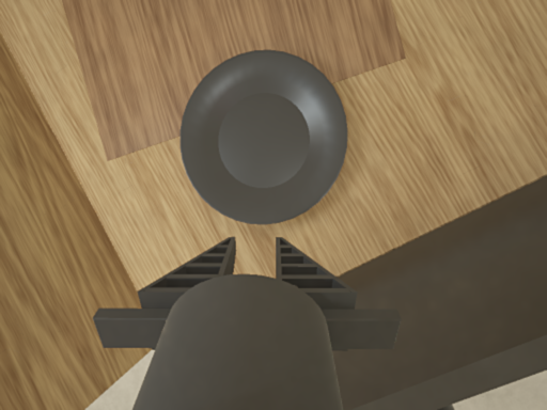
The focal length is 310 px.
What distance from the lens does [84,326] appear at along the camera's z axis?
51.0 cm

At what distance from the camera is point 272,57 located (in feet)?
1.148

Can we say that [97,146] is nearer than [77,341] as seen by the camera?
Yes

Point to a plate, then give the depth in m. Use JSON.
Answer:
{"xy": [263, 137], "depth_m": 0.374}

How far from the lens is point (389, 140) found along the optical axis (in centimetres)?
35.0

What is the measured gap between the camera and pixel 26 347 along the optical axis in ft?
1.380

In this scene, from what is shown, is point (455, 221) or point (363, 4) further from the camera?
point (455, 221)

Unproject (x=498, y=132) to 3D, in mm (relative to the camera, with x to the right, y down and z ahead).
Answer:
(235, -75, 328)

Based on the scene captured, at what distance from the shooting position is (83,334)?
50.1 cm

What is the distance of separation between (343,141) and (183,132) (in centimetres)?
18.8

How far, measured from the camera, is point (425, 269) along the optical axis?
14.97 inches

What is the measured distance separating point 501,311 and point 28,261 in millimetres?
599

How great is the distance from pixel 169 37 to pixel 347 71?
0.739 ft

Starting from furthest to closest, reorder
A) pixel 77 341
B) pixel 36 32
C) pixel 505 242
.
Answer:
pixel 77 341 > pixel 36 32 > pixel 505 242

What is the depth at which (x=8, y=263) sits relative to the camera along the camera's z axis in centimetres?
45.4

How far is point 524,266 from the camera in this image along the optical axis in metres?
0.275

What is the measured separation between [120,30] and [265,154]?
0.253 metres

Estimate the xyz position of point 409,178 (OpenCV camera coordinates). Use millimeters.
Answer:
(151, -29, 349)
